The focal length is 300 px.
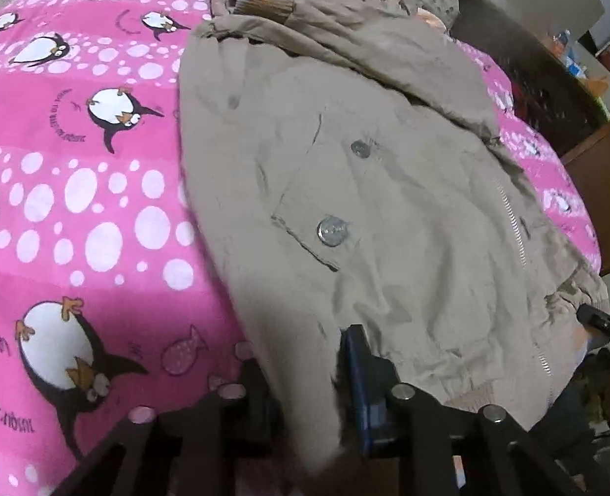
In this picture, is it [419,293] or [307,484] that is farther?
[419,293]

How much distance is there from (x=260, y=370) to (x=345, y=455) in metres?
0.040

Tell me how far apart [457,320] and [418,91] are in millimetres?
233

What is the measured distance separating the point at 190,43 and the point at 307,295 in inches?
7.65

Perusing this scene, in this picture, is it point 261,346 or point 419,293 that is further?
point 419,293

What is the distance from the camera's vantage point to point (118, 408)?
0.080 metres

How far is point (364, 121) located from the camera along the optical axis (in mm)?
211

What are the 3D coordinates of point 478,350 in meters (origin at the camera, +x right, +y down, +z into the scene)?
(0.106, 0.062, 0.156)

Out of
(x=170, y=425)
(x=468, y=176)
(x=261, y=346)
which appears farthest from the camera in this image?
(x=468, y=176)

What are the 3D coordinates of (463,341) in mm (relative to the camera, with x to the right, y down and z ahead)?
(92, 54, 153)

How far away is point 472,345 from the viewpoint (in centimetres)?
15.5

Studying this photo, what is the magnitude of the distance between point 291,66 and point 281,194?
127 millimetres

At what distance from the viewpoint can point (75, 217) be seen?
0.333 feet

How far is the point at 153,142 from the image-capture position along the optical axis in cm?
13.5

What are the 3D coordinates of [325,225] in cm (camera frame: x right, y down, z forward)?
(1.0, -1.1, 14.7)

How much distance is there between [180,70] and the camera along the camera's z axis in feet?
0.521

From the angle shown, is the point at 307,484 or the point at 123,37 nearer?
the point at 307,484

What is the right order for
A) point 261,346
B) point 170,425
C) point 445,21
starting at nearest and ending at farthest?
1. point 170,425
2. point 261,346
3. point 445,21

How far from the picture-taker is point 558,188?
0.432 m

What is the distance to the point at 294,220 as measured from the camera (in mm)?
144

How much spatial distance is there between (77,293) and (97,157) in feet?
0.223

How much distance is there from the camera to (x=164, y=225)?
11.9 centimetres

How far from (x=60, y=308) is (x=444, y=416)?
0.130 meters
